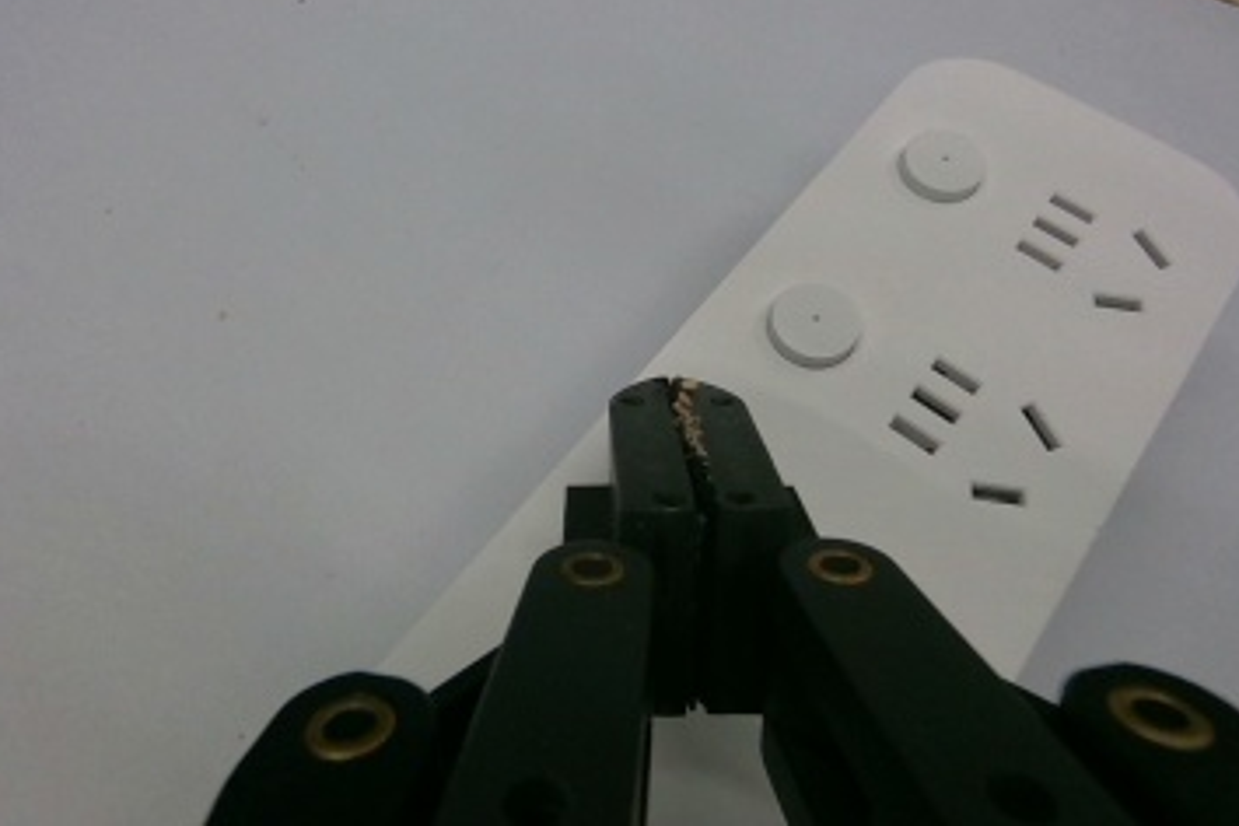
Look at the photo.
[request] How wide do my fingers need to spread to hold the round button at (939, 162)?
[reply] 1.5 cm
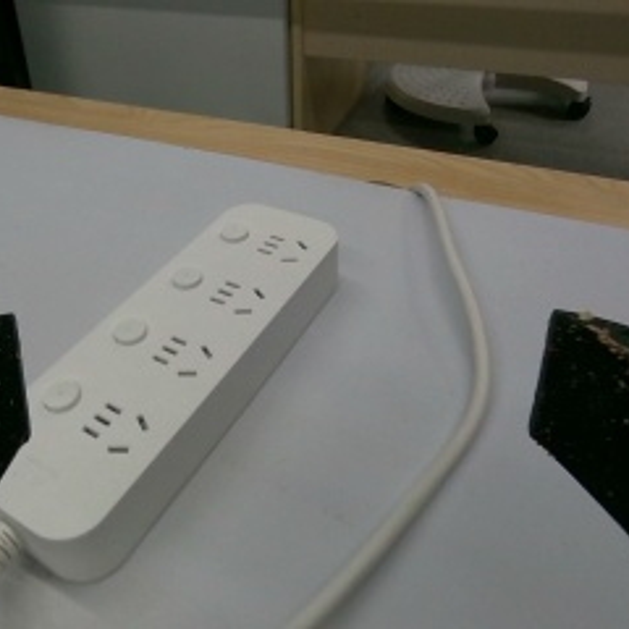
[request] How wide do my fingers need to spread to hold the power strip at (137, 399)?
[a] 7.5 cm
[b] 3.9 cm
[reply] a
